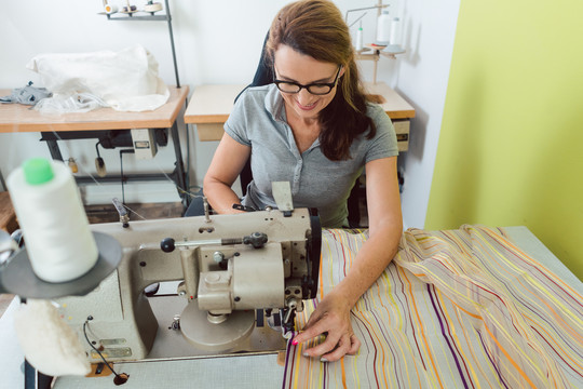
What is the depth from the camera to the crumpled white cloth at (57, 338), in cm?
52.2
